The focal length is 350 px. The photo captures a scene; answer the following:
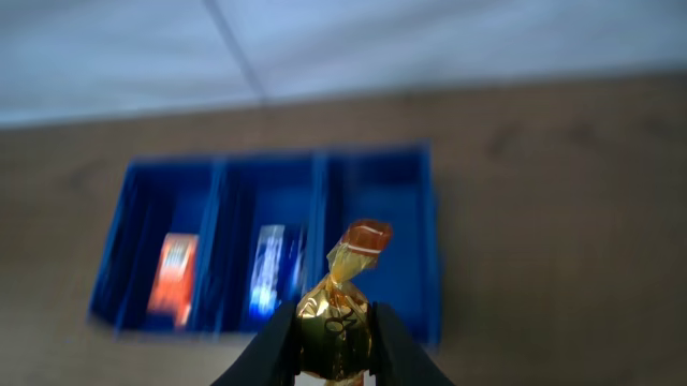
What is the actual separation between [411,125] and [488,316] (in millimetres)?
223

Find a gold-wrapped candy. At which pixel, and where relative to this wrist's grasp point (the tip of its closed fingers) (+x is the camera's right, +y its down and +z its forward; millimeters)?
(340,306), offset (-1, -4, -15)

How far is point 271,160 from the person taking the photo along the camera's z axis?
33.0 cm

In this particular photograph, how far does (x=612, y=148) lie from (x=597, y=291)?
158 millimetres

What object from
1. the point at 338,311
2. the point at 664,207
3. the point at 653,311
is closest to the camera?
the point at 338,311

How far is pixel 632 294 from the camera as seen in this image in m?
0.32

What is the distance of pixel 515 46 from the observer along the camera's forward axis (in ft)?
1.15

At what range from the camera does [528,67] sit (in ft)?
1.26

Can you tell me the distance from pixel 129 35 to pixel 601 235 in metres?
0.50

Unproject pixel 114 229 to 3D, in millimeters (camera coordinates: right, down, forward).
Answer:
(-207, 31, 318)

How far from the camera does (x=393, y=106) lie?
0.43 m

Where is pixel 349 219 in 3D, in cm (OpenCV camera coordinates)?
(0.8, 2.4, 37.6)

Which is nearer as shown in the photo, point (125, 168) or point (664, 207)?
point (664, 207)

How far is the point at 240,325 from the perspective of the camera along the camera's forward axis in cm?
33.2

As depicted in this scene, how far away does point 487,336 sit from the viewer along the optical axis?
1.052ft

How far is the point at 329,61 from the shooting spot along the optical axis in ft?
1.21

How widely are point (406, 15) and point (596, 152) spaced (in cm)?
25.1
